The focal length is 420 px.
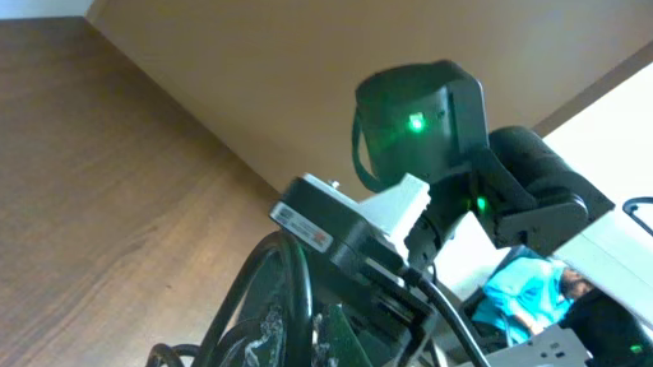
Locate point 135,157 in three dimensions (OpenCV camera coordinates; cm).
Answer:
(-32.1, -4.4, 68.1)

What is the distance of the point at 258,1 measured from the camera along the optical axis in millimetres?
821

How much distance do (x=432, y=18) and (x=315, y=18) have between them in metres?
0.227

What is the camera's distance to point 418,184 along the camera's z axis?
18.7 cm

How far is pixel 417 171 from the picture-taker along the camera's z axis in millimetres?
247

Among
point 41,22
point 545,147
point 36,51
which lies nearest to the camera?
point 545,147

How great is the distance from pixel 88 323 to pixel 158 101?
53.7 cm

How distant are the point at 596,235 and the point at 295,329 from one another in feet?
0.933

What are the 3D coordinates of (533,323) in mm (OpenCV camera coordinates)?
(1056, 713, 2154)

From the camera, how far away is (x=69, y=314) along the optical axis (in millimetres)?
429

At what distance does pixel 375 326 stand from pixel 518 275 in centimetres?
228.6

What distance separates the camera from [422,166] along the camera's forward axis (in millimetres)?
245

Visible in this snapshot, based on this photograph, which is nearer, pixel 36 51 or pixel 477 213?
pixel 477 213

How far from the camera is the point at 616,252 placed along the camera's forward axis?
1.005 feet

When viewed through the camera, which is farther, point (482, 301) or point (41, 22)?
point (482, 301)

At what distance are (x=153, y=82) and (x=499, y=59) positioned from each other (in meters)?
0.722

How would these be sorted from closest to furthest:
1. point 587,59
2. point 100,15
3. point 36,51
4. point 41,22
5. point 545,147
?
point 545,147 < point 36,51 < point 41,22 < point 587,59 < point 100,15

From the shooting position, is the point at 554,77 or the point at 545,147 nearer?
the point at 545,147

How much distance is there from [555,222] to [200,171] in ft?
2.181

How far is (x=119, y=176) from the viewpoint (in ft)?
2.038

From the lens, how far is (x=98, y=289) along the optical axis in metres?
0.473

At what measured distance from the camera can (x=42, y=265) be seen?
441mm

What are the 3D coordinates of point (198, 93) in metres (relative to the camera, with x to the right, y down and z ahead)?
(-0.285, -0.200, 0.907)
